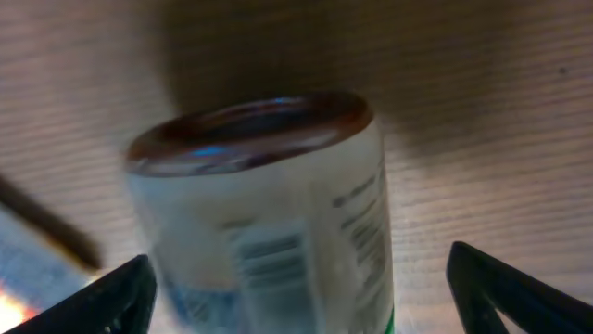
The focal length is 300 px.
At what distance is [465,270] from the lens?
81 mm

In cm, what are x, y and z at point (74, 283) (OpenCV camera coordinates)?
(-9.4, 5.0, 12.8)

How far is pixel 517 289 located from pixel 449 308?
27 millimetres

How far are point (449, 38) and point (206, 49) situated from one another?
86 millimetres

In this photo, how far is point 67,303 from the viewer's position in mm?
61

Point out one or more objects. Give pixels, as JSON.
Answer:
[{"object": "barcode", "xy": [269, 260]}]

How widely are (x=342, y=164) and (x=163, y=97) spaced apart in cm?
7.6

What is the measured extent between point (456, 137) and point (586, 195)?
0.065 meters

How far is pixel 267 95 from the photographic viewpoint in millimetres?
110

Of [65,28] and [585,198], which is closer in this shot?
[65,28]

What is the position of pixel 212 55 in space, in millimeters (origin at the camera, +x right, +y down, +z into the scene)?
(-29, -39, 106)

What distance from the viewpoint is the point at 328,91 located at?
11.0 cm

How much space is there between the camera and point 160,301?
0.475 feet

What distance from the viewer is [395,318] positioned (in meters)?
0.148

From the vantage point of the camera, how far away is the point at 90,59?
4.23 inches

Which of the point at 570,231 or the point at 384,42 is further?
the point at 570,231

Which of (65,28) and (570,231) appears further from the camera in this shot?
(570,231)

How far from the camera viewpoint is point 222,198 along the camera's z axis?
0.066 metres
